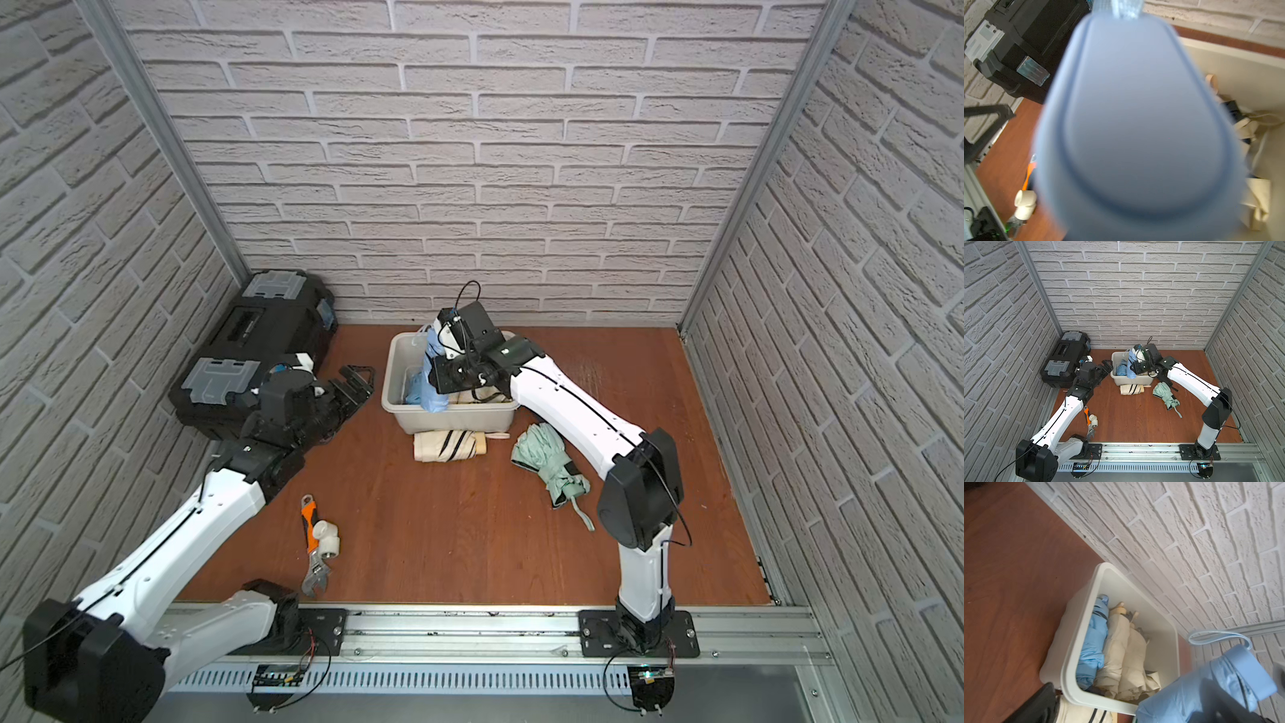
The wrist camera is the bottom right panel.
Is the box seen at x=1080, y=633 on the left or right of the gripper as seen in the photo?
left
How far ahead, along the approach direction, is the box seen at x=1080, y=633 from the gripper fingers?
9.8 cm
